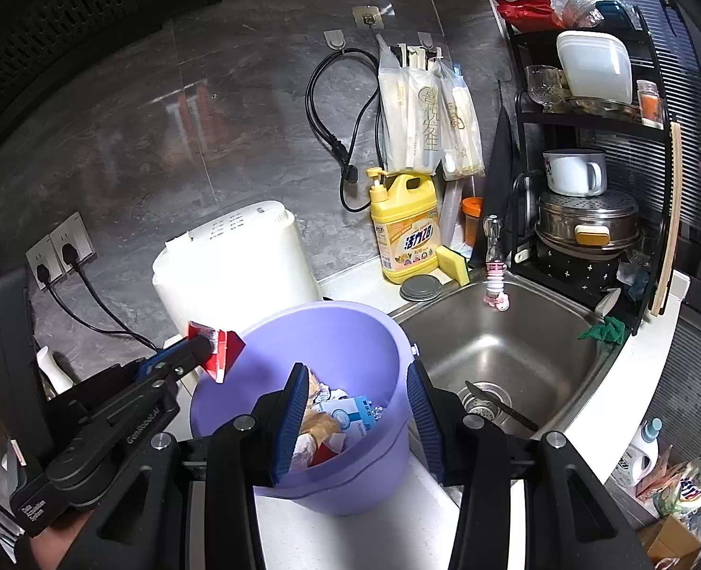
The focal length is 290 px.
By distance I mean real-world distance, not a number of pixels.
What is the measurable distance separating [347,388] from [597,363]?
14.43 inches

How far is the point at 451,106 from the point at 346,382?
549 millimetres

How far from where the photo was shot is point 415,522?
0.216 metres

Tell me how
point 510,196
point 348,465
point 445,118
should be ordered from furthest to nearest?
point 510,196, point 445,118, point 348,465

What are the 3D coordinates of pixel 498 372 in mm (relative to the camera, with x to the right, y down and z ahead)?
(310, 181, 531)

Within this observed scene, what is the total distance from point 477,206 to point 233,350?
0.613 metres

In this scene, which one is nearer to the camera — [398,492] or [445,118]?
[398,492]

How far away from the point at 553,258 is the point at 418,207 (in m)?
0.287

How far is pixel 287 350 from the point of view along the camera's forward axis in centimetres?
30.8

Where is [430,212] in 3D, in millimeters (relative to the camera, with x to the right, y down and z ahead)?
(162, -149, 563)

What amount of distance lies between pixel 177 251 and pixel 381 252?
395mm

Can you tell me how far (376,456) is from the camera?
0.501ft

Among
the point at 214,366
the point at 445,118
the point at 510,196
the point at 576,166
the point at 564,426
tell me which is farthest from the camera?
the point at 510,196

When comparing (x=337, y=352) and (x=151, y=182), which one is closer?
(x=337, y=352)

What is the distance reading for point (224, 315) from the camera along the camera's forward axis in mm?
304

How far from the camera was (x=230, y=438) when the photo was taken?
68mm

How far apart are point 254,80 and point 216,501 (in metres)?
0.564

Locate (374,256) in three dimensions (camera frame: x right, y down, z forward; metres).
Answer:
(0.053, -0.062, 0.644)

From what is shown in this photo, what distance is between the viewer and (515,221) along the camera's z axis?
1.755 feet

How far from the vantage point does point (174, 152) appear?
1.294ft

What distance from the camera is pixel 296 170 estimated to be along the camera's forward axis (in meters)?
0.504

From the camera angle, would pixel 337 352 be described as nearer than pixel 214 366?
No

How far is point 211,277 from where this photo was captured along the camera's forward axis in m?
0.285
